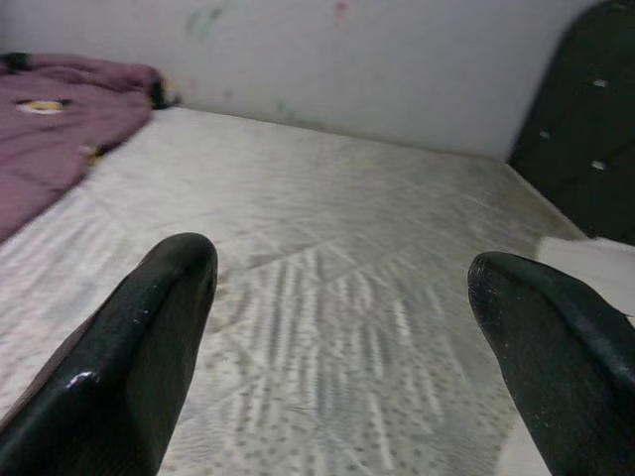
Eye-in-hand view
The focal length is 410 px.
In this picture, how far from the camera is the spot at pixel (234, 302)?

From where the picture was taken, the spot at pixel (234, 302) is about 60.7 centimetres away.

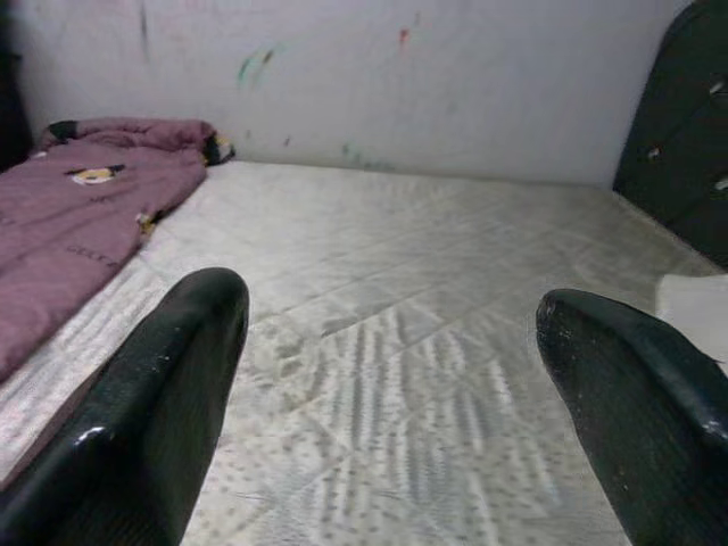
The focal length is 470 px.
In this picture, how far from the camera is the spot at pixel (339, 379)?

From where the picture was taken, the spot at pixel (339, 379) is about 62.3 centimetres away.

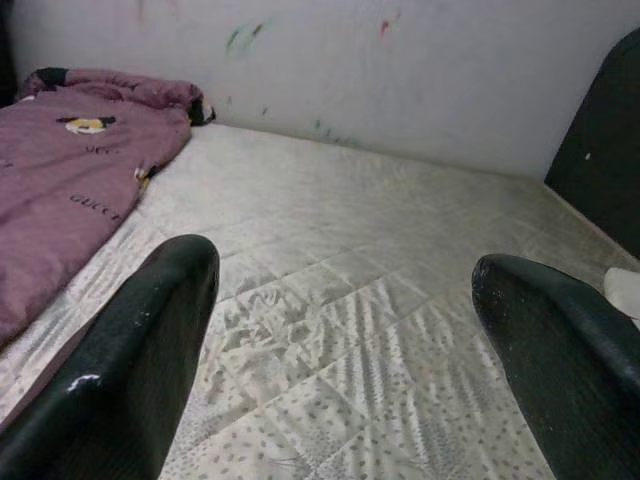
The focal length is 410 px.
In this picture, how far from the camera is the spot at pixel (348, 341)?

From where the picture was taken, the spot at pixel (348, 341) is about 60.0 centimetres away.

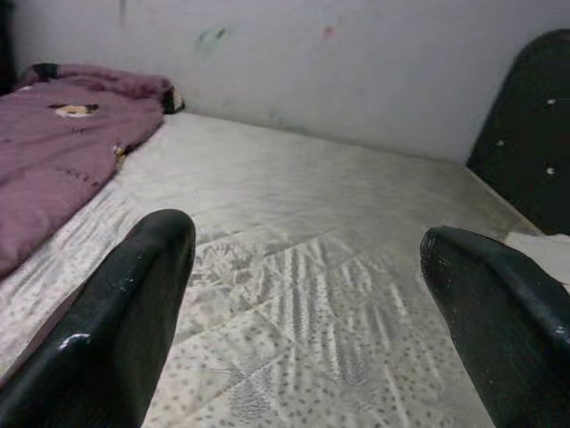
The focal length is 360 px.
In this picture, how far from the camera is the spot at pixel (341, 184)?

From where the picture was taken, the spot at pixel (341, 184) is about 107.9 centimetres away.

